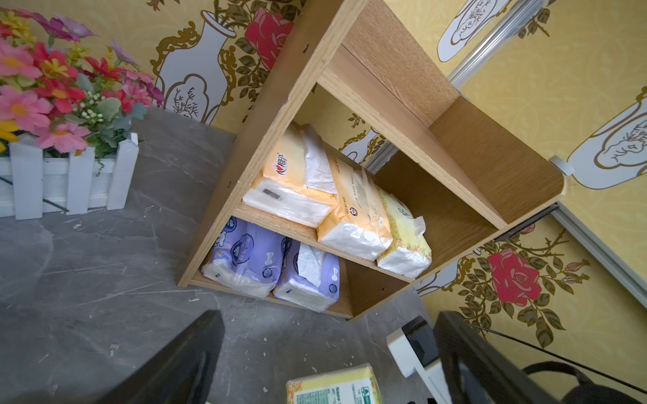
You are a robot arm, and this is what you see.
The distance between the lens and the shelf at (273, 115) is 0.18 meters.
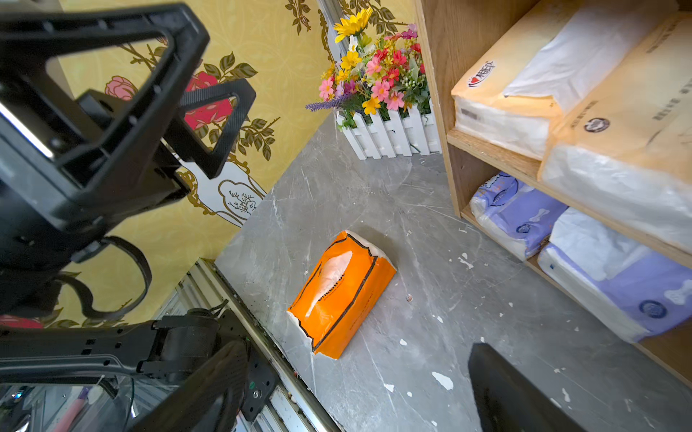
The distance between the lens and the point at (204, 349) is 0.34 meters.
